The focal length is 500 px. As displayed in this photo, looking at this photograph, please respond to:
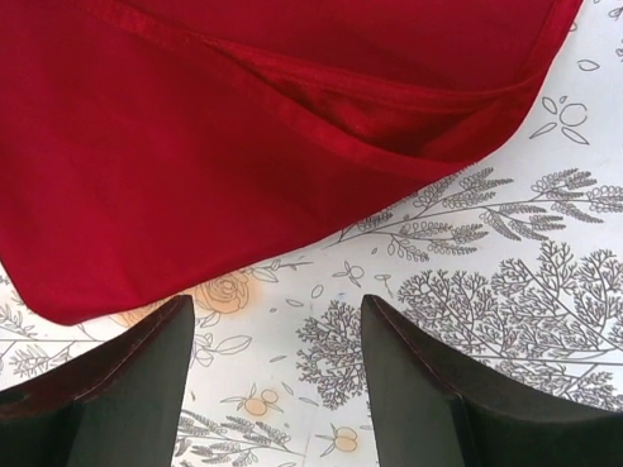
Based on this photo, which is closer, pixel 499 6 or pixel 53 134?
pixel 499 6

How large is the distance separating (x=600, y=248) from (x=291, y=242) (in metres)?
0.117

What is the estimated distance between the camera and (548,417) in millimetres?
64

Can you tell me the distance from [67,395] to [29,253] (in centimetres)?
19.6

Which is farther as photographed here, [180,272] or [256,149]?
[180,272]

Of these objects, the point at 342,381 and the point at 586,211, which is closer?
the point at 586,211

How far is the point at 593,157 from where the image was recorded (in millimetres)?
178

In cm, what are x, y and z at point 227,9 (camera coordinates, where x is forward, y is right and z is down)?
(18.3, -3.1, -8.3)

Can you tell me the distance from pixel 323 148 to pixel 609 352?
0.139 meters

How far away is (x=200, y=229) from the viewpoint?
0.711 ft

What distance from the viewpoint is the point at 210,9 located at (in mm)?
184

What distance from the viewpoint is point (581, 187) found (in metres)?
0.182

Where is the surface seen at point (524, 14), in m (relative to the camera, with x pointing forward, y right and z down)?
(0.166, 0.069, -0.071)

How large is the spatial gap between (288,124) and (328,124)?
0.052 ft

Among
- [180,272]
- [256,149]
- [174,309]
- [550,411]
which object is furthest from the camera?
[180,272]

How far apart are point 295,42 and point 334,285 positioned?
99 millimetres

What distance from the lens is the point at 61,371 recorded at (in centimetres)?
8.6

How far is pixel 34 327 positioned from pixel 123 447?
0.699 ft

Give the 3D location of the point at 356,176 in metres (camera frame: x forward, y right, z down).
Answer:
(0.193, 0.017, -0.022)

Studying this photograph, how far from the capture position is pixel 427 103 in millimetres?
178

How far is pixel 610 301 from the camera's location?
194 millimetres

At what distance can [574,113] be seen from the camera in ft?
0.573

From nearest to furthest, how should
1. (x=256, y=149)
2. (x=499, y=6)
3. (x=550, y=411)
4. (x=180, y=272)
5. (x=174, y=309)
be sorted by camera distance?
(x=550, y=411), (x=174, y=309), (x=499, y=6), (x=256, y=149), (x=180, y=272)
